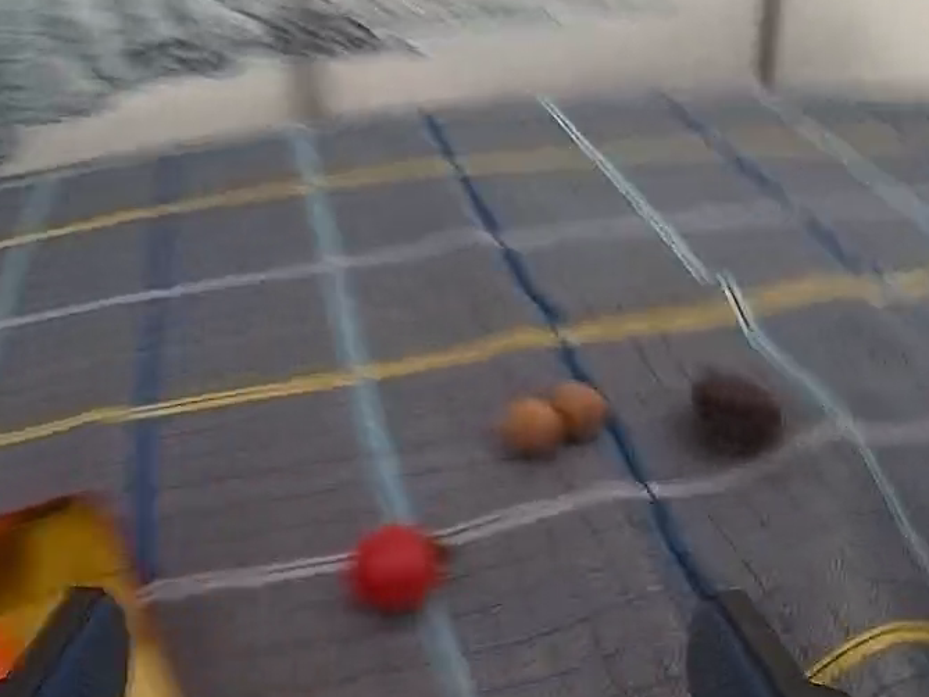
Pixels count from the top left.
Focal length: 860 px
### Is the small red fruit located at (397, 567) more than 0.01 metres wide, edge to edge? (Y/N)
Y

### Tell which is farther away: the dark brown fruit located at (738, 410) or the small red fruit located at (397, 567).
the dark brown fruit

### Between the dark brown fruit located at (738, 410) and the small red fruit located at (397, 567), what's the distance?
161 millimetres

